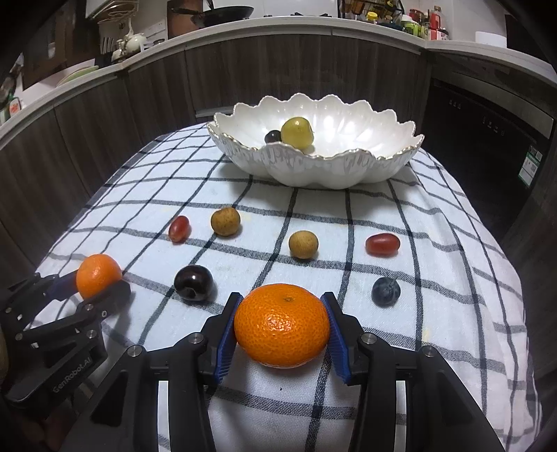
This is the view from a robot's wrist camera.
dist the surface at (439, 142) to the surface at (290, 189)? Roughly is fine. around 28 inches
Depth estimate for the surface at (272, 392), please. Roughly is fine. around 4 inches
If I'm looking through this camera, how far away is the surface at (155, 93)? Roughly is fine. around 28 inches
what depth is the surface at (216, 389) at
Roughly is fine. around 4 inches
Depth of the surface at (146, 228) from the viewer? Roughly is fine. around 8 inches
